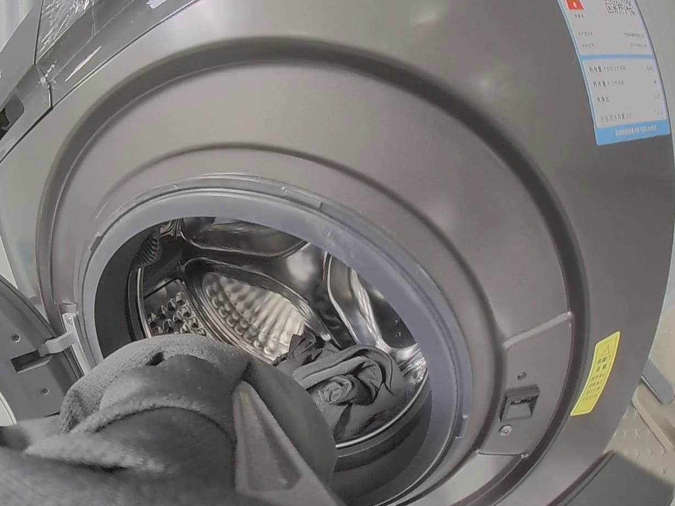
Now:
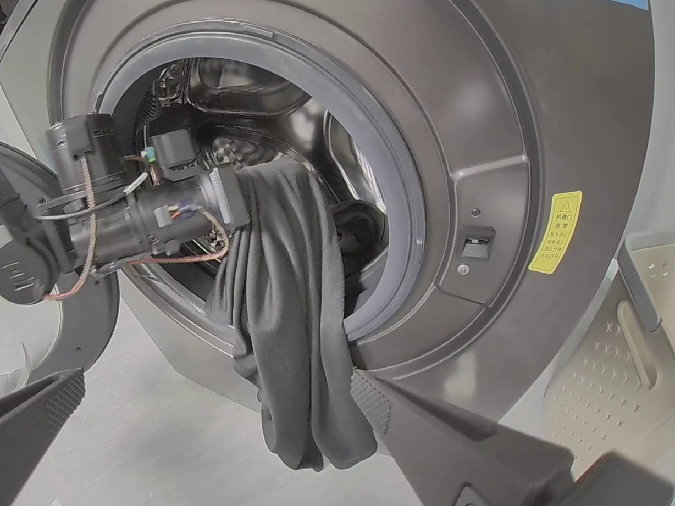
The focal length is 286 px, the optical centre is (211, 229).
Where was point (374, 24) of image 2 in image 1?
[430, 194]
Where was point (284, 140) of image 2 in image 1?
[278, 280]
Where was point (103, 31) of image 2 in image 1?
[110, 167]
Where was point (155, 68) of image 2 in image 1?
[167, 220]
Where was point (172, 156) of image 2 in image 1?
moved
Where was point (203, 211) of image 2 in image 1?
moved
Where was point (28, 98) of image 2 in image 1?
[16, 217]
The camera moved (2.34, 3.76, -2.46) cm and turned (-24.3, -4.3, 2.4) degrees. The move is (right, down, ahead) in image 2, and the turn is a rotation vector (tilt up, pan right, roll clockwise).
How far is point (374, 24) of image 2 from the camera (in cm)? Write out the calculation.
Same point in image 1: (430, 194)
Lens distortion: too large to triangulate
Depth by eye ≈ 10.6 cm
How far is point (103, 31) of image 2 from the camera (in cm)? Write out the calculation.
Same point in image 1: (110, 167)
Lens distortion: too large to triangulate
Depth by eye ≈ 19.1 cm
